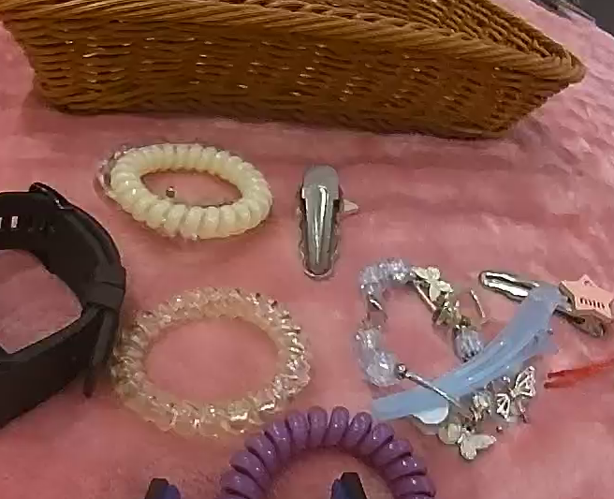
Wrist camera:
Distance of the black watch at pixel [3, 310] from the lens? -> Approximately 0.144 meters.
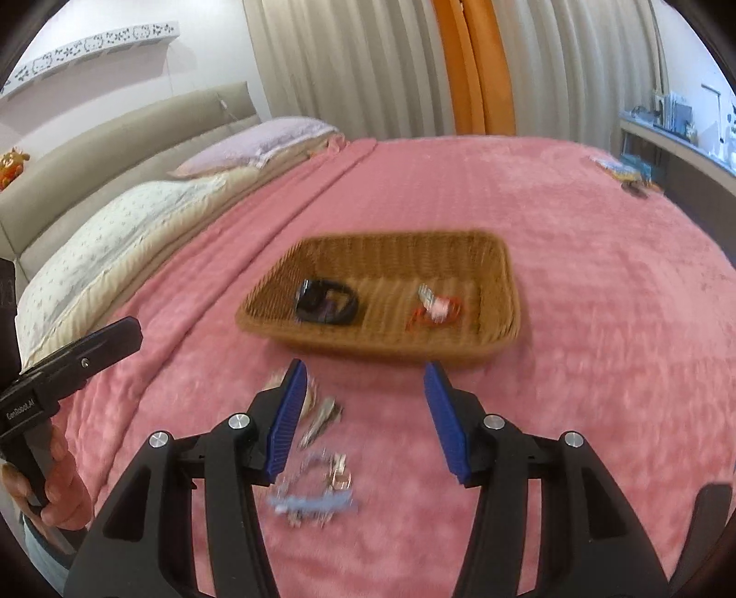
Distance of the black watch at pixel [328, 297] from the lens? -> Approximately 0.332 meters.
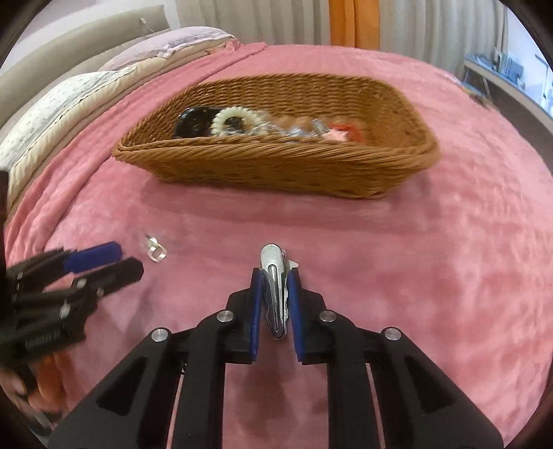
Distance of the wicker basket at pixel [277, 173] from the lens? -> Approximately 0.148 meters.
